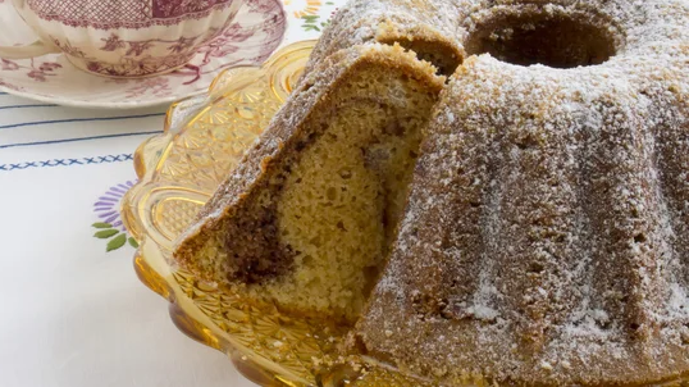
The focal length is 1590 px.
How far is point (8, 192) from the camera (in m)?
0.61
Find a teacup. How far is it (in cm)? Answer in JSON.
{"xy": [119, 10], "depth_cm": 62.8}
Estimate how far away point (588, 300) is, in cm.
52.7
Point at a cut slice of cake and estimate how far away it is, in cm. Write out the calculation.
Pixel: (319, 187)
Edge pixels: (245, 295), (411, 54)
Span in the image = √((411 − 245)² + (295 − 54)²) = 293 px
Real span ≈ 10.1 cm
Depth = focal length × real span / span in the image = 1590 × 10.1 / 293 = 54.8 cm
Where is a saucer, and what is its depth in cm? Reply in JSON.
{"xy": [117, 91], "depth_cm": 65.4}
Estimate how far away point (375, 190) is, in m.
0.55
